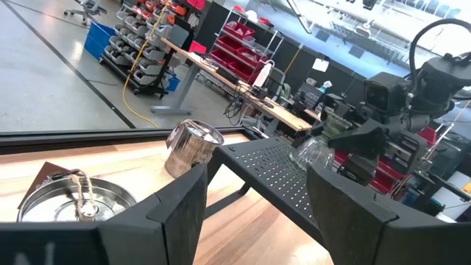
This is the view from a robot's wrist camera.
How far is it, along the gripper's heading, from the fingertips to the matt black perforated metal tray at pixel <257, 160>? About 16.2 cm, forward only.
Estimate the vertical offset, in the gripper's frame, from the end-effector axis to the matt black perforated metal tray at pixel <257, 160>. Move 7.1 cm down.
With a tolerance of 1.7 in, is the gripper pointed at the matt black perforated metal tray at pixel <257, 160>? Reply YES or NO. NO
